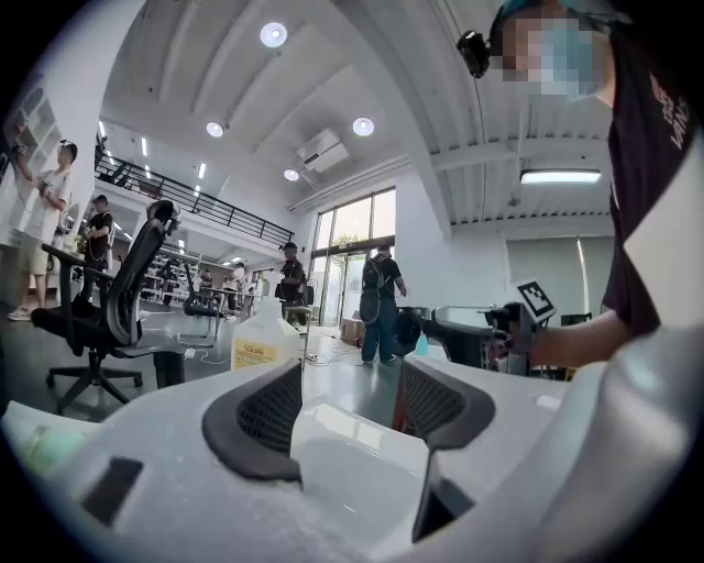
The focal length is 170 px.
viewer distance to the spot at (433, 178) (centimetres) = 179
range to the spot at (332, 232) (centimetres) = 607
true distance the spot at (422, 128) to the spot at (433, 178) (centimetres) = 63
the spot at (377, 122) range from camera (centimetres) = 360
further back: the spot at (422, 128) or the spot at (317, 296) = spot at (317, 296)
viewer distance to the spot at (428, 156) (centimetres) = 149
